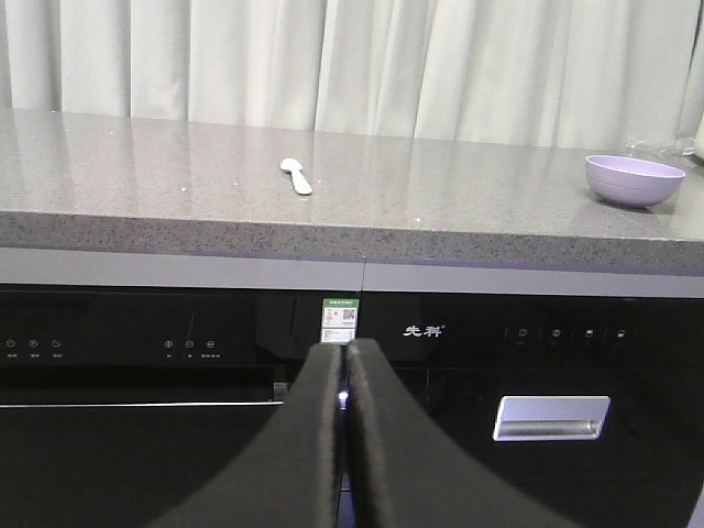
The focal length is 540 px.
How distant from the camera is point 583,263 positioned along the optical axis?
2.192ft

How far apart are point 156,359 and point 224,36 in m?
0.73

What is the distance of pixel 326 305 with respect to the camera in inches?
26.19

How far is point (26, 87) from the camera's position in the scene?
3.679ft

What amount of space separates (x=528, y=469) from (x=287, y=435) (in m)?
0.83

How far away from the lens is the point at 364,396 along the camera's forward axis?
9.3 centimetres

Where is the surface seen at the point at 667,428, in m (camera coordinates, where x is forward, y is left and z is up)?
(0.807, -0.480, -0.276)

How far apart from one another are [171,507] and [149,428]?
131 mm

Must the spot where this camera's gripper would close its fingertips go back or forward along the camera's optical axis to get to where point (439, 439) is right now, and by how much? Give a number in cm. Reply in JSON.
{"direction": "back", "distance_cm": 4.0}

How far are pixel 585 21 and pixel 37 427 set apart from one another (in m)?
1.27

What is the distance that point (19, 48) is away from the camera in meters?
1.09

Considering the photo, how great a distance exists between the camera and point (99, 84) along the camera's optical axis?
3.691 feet

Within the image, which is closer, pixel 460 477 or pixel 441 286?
pixel 460 477

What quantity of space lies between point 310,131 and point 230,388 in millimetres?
662

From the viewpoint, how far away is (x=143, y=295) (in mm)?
627

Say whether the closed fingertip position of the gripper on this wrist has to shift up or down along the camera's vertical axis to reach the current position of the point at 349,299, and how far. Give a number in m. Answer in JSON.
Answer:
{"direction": "down", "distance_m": 0.042}

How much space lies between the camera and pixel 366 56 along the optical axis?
3.855 feet

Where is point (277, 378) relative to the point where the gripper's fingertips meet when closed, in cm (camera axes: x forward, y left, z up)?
(57.2, 8.0, -14.6)

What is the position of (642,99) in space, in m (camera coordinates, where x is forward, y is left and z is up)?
(1.290, -0.710, 0.332)

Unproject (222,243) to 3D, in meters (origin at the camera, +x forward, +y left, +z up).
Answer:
(0.608, 0.131, -0.003)

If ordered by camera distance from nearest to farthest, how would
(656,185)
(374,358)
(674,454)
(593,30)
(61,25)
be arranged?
(374,358) < (656,185) < (674,454) < (61,25) < (593,30)

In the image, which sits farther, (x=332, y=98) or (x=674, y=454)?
(x=332, y=98)

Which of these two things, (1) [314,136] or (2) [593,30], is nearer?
(1) [314,136]

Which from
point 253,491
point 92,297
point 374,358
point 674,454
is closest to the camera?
point 253,491

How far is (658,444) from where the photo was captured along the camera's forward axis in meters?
0.82

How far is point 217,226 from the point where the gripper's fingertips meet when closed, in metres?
0.50

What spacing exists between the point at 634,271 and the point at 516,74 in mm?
669
